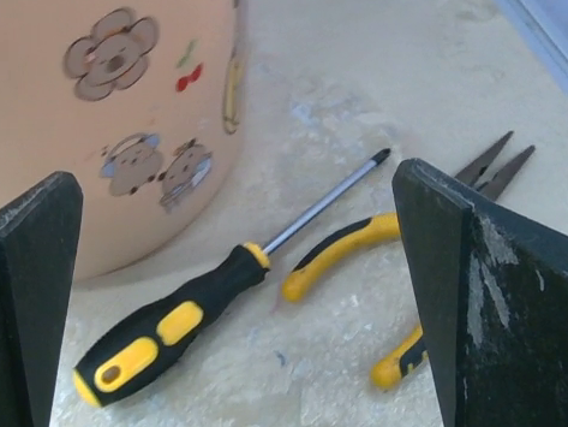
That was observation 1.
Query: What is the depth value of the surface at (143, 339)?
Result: Approx. 25.9 centimetres.
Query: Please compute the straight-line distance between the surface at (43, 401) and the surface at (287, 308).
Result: Approx. 23.2 centimetres.
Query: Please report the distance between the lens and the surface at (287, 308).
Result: Approx. 32.5 centimetres.
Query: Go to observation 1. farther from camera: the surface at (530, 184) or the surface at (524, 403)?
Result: The surface at (530, 184).
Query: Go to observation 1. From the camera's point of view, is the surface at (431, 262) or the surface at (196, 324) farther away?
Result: The surface at (196, 324).
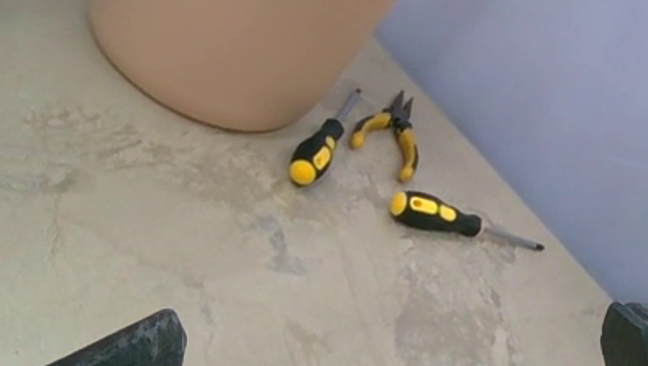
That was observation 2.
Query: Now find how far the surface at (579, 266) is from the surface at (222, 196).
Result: Approx. 41.1 centimetres.
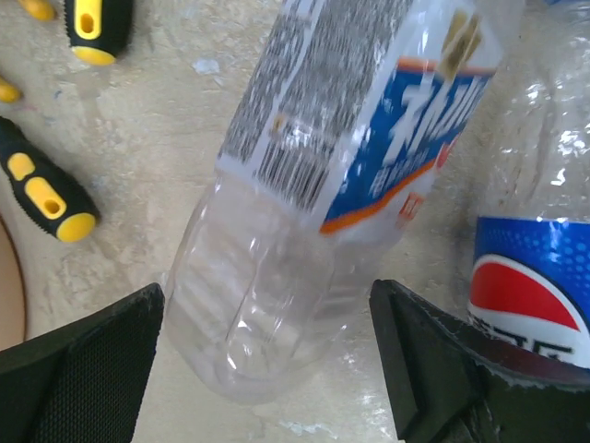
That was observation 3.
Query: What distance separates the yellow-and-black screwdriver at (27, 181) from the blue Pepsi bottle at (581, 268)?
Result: Approx. 25.1 centimetres.
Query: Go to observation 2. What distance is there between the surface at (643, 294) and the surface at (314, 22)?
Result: Approx. 49.7 centimetres.
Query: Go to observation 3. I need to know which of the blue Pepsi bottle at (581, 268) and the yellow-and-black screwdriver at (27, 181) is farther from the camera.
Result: The yellow-and-black screwdriver.
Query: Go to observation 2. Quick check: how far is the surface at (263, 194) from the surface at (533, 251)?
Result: Approx. 30.7 centimetres.
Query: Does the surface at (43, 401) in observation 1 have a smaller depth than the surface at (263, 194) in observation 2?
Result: Yes.
